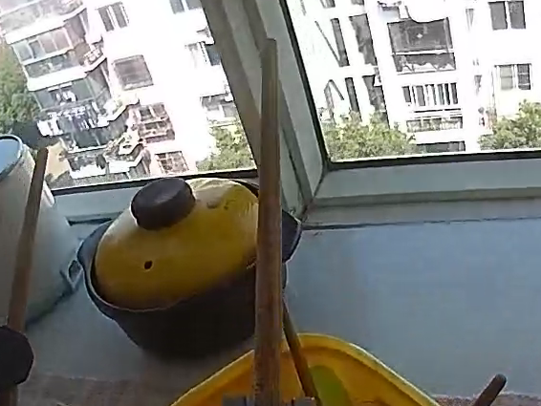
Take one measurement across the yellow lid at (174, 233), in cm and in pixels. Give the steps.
Real size ≈ 9.6 cm
Edge pixels: (173, 177), (176, 301)
Apparent size = √((176 − 173)² + (301 − 177)²) = 124 px
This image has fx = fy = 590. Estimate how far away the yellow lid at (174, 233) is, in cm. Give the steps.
Distance = focal length × real size ÷ apparent size = 590 × 9.6 ÷ 124 = 45.7 cm
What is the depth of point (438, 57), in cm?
48.2
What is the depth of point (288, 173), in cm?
55.4
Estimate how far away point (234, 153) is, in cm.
61.9
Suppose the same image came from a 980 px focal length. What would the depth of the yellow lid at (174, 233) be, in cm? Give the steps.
Distance = focal length × real size ÷ apparent size = 980 × 9.6 ÷ 124 = 75.9 cm
